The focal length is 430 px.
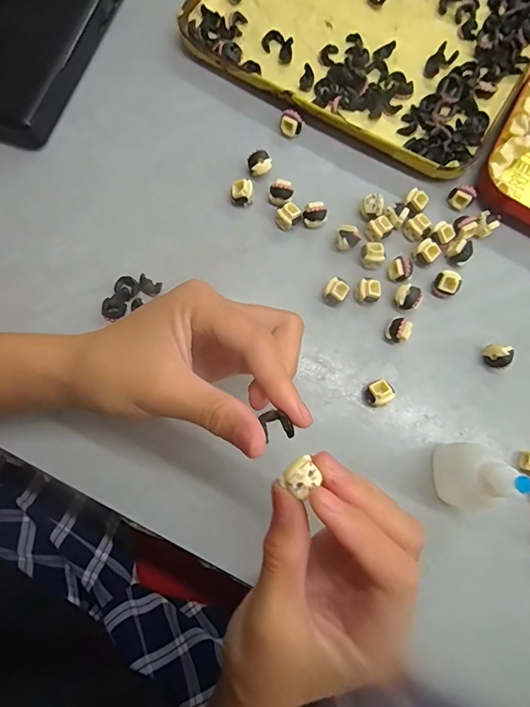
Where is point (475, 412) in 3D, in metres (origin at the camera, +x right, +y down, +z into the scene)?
(0.135, 0.037, 0.275)

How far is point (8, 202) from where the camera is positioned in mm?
308

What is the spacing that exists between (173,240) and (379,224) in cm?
14.1

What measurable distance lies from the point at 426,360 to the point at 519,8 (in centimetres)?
28.2

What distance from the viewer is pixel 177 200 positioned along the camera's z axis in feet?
0.999

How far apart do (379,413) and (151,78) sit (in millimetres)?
297

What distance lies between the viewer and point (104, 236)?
298 millimetres

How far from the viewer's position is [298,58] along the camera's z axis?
1.070ft

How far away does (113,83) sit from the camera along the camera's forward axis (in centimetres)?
32.4

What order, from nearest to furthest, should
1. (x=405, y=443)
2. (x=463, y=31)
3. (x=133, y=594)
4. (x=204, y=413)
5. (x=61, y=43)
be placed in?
(x=204, y=413), (x=405, y=443), (x=61, y=43), (x=463, y=31), (x=133, y=594)

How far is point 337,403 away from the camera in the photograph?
0.913ft

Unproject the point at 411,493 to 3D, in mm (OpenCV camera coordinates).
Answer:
(91, 87, 267)

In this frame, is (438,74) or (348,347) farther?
(438,74)

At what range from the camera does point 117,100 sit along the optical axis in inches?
12.71

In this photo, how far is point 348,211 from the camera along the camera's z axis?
30.7 cm

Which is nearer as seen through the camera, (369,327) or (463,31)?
(369,327)

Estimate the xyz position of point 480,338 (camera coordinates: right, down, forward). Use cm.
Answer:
(14.3, -1.0, 28.5)

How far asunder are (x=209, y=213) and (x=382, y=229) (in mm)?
120

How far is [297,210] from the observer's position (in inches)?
11.47

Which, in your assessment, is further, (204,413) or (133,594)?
(133,594)

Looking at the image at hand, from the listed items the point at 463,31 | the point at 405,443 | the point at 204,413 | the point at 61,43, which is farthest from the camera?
the point at 463,31

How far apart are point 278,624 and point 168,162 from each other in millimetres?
291

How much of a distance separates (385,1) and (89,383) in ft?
1.194
